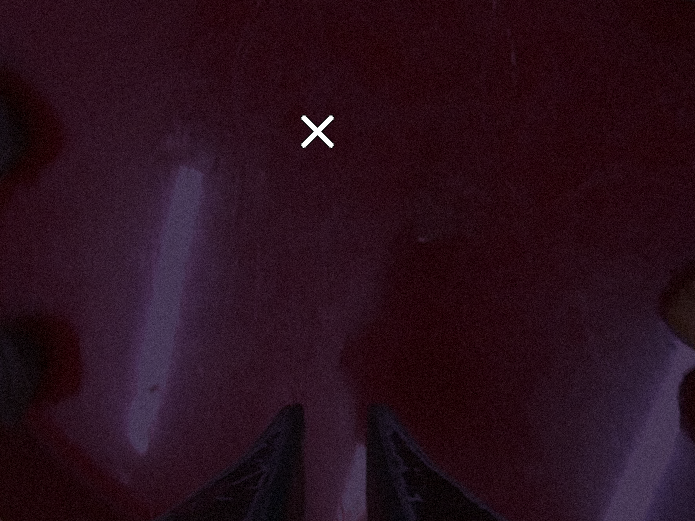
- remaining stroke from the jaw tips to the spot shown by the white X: 3 inches.
